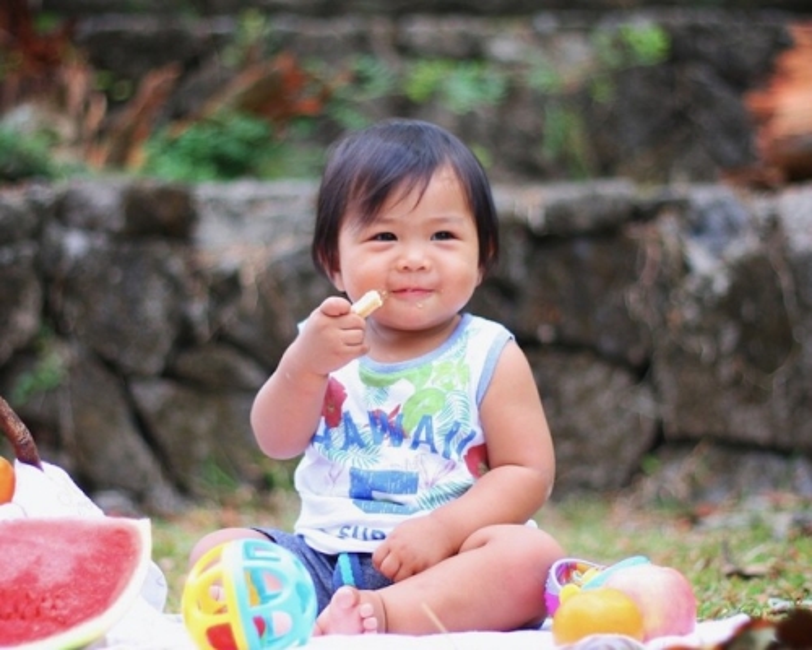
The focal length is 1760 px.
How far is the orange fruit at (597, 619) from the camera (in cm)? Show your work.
Endpoints: (552, 623), (642, 617)
Real size ≈ 6.1 cm
Size in the image = √((642 - 552)² + (623 - 617)²) = 90 px
Depth = focal length · real size / size in the image = 1760 · 6.1 / 90 = 119.3 cm
